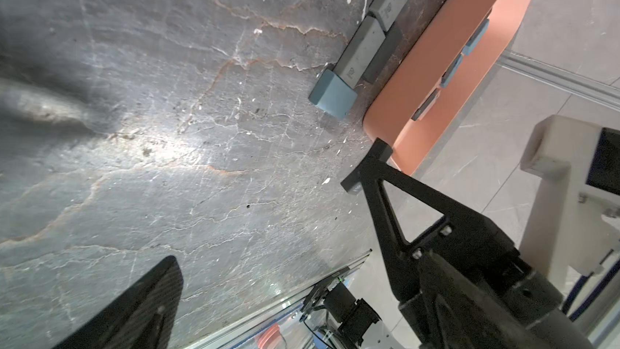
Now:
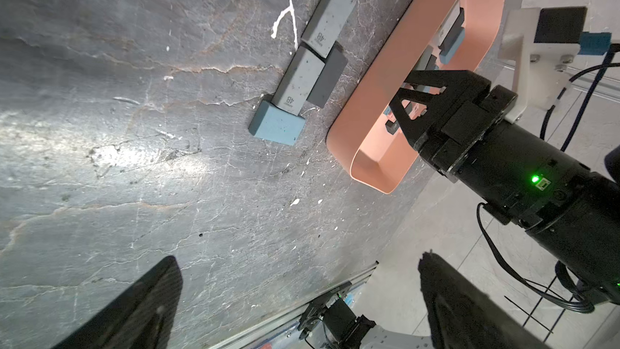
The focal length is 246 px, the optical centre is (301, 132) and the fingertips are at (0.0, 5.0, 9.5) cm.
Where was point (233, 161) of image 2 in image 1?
[289, 131]
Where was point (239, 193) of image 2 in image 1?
[286, 166]
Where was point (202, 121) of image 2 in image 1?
[275, 84]
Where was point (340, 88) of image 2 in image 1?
[386, 67]
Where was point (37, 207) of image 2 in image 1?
[120, 159]
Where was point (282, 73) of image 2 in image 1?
[346, 43]
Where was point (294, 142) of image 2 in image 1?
[343, 117]
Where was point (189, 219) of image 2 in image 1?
[243, 189]
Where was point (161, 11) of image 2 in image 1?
out of view
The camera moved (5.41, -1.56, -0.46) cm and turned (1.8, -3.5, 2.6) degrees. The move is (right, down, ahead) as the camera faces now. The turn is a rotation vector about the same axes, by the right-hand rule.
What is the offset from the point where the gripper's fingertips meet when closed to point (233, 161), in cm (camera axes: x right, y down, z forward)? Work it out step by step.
Same point in image 1: (289, 131)
Lens distortion: small
Without the rotation = (289, 131) rotated by (-1.8, 3.5, -2.6) degrees = (304, 139)
Shift in x = 304 − 233 = 71 px
Pixels from centre = 304 − 301 = 3 px
Depth = (focal length × move right − pixels from centre × move ahead) ÷ shift = (246 × 5.41 − 3 × (-0.46)) ÷ 71 = (1330.86 − (-1.38)) ÷ 71 = 1332.24 ÷ 71 = 18.8 cm
Right of the camera = (x − centre x) × depth ÷ focal length = (233 − 301) × 18.8 ÷ 246 = -5.2 cm
Down from the camera = (y − centre y) × depth ÷ focal length = (161 − 132) × 18.8 ÷ 246 = 2.2 cm
Offset = (right, down, depth) − fingertips = (-5.2, 2.2, 18.8) − (0.0, 5.0, 9.5) = (-5.2, -2.8, 9.3) cm
Between the fingers? no
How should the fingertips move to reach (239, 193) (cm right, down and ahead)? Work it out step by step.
Same point in image 1: (286, 166)
Lens distortion: small
Without the rotation = (286, 166) rotated by (-1.8, 3.5, -2.6) degrees = (303, 174)
Shift in x = 303 − 239 = 64 px
Pixels from centre = 303 − 301 = 2 px
Depth = (focal length × move right − pixels from centre × move ahead) ÷ shift = (246 × 5.41 − 2 × (-0.46)) ÷ 64 = (1330.86 − (-0.92)) ÷ 64 = 1331.78 ÷ 64 = 20.8 cm
Right of the camera ≈ -5.3 cm
Down from the camera ≈ 4.9 cm
Offset = (right, down, depth) − fingertips = (-5.3, 4.9, 20.8) − (0.0, 5.0, 9.5) = (-5.3, -0.1, 11.3) cm
Between the fingers? no
